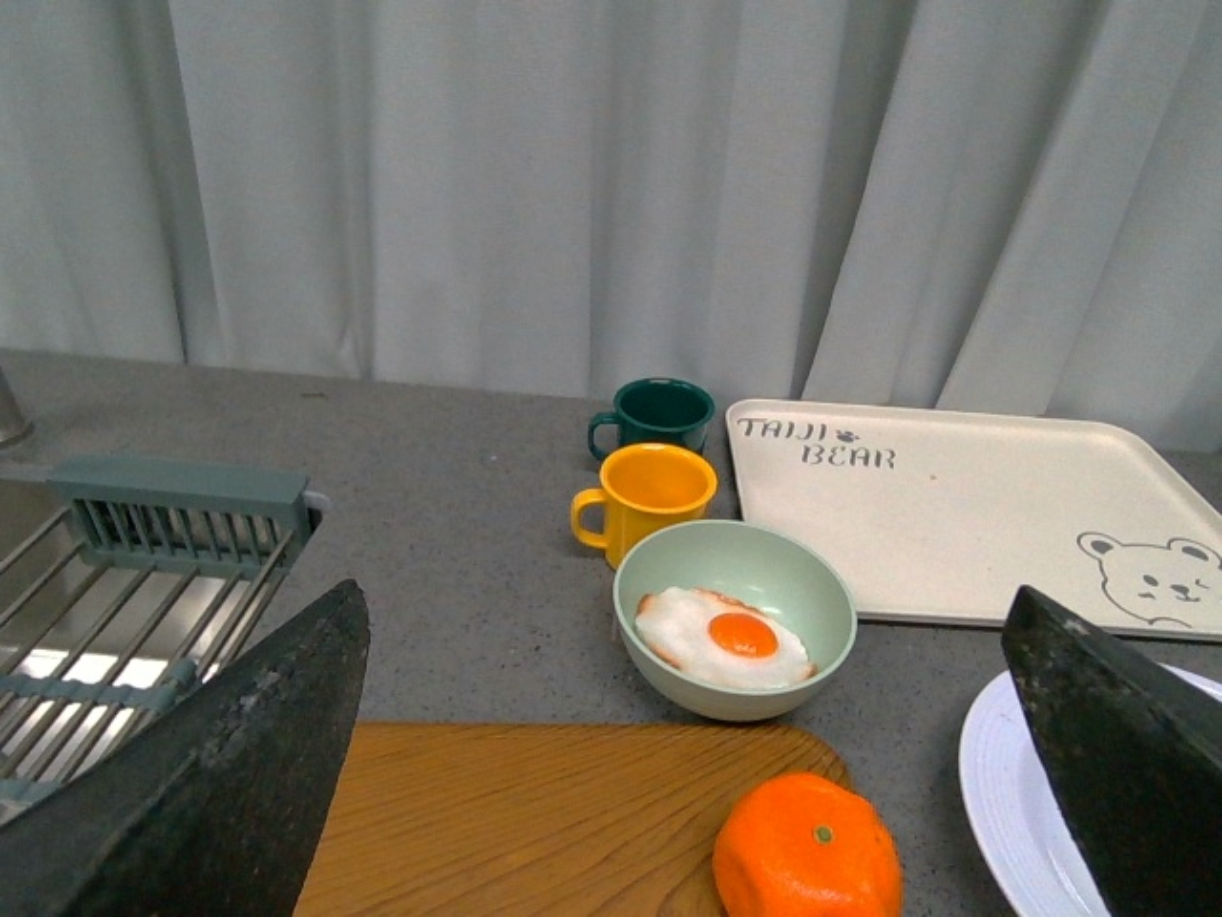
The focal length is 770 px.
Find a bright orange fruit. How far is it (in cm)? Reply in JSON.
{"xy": [806, 845], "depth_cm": 29.3}
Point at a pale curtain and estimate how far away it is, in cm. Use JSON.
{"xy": [575, 172], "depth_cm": 60.5}
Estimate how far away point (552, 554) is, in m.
0.533
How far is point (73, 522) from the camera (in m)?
0.604
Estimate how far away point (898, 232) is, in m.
0.602
